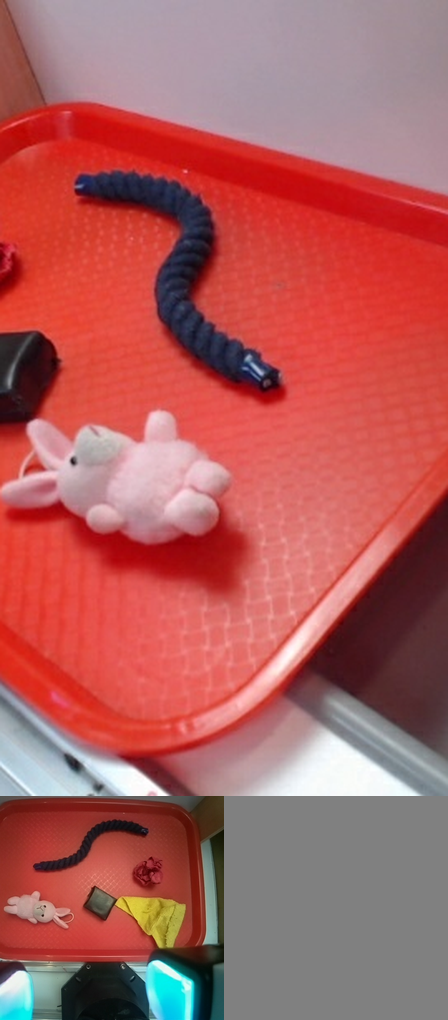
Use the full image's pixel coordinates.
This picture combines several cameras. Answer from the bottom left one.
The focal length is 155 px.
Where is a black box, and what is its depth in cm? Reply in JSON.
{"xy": [100, 902], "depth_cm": 23.9}
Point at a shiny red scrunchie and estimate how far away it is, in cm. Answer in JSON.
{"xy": [149, 872], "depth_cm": 24.6}
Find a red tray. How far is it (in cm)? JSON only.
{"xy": [89, 936], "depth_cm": 25.6}
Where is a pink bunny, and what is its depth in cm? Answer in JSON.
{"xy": [38, 909], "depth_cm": 22.5}
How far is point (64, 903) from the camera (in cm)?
25.9
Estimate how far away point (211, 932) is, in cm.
26.2
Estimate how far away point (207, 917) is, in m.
0.264
